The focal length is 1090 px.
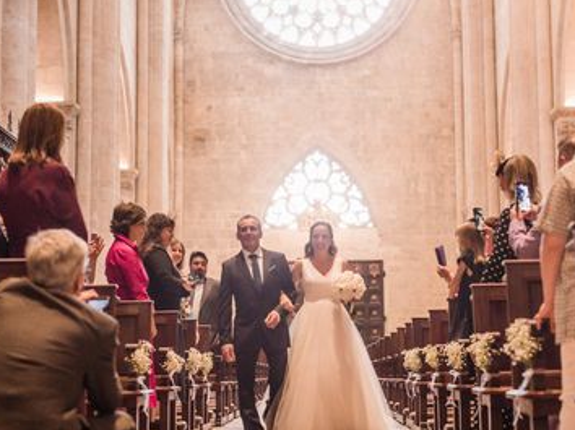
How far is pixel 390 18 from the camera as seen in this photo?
89.4ft

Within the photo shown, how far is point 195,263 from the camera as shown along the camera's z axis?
13117 millimetres

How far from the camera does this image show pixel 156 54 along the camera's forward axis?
24.0m

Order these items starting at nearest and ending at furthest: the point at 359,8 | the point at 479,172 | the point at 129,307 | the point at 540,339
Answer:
the point at 540,339, the point at 129,307, the point at 479,172, the point at 359,8

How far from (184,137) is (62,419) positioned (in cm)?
2311

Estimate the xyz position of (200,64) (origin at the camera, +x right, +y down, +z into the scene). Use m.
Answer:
(-2.12, -3.70, 27.08)

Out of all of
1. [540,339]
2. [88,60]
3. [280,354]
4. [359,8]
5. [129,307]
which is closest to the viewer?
[540,339]

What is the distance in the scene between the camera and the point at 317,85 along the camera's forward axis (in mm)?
26995

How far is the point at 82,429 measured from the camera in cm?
393

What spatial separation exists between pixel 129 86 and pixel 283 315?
14.4 m

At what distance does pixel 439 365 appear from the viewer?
9343 millimetres

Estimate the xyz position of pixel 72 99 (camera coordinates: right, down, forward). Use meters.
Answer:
(-3.42, -1.83, 17.66)

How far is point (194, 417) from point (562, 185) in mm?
6930

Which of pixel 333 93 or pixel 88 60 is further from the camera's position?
pixel 333 93

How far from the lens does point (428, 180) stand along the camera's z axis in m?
26.4

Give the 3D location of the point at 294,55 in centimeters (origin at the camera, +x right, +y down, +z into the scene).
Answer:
(19, -392, 2708)

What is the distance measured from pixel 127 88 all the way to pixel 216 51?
498cm

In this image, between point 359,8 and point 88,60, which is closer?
point 88,60

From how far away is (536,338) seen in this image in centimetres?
487

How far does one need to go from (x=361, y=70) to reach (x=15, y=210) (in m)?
22.4

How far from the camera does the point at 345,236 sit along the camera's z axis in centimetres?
2620

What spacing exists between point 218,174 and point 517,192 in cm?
2110

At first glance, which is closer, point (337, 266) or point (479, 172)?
point (337, 266)
